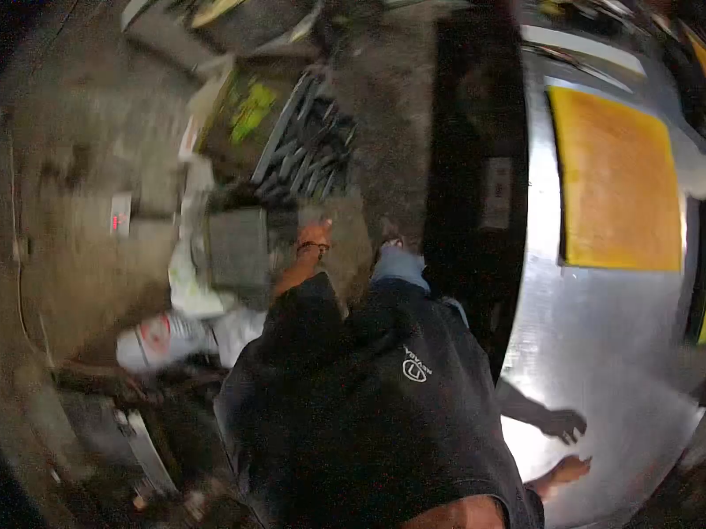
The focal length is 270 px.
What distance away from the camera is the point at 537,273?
475 mm

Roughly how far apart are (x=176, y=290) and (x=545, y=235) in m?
1.936

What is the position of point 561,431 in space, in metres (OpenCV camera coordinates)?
(0.534, 0.445, 0.447)

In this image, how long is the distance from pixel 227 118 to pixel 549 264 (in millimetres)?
1206

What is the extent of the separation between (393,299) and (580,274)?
0.428m

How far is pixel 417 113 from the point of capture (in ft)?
3.738

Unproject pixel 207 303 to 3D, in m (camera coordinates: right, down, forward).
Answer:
(-0.960, 0.252, 1.595)

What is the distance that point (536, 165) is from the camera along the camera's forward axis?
0.464 meters

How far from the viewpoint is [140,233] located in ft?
4.875

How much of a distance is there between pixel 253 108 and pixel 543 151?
1.006 meters

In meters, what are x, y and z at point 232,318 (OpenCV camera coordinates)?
(-0.774, 0.343, 1.593)

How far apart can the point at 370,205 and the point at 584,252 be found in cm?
105.3

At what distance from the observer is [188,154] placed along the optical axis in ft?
5.014

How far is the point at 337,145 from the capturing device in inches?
48.00

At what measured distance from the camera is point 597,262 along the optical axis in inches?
15.75

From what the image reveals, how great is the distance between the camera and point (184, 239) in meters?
1.590

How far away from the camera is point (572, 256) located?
1.388ft
